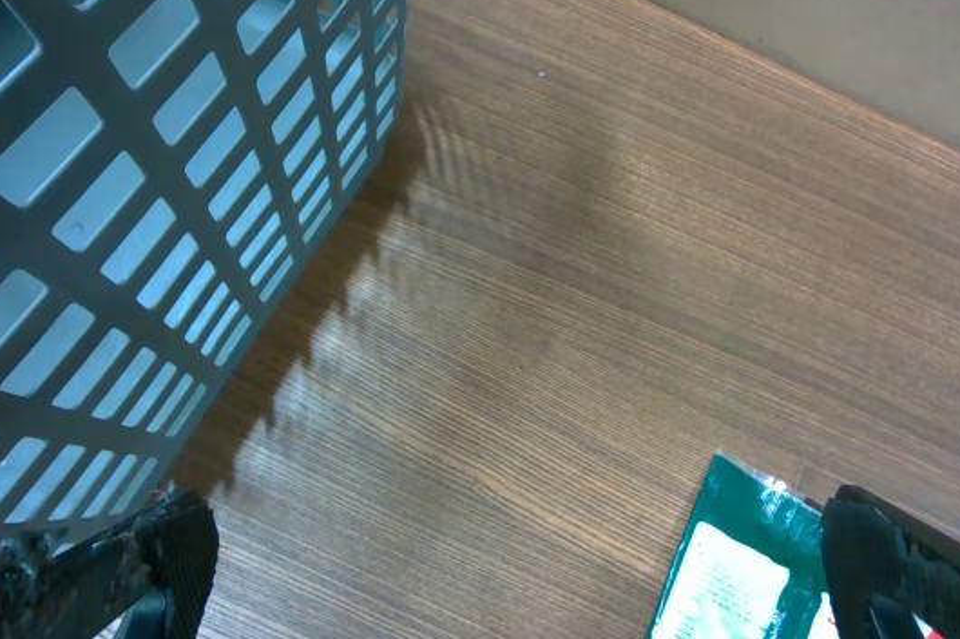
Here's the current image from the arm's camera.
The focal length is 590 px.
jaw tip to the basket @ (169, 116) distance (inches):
5.6
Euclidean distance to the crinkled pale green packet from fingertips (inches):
10.3
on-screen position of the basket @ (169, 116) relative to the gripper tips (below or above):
above
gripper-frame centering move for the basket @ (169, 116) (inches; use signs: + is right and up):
[-3.7, 2.0]
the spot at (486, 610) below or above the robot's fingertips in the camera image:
below
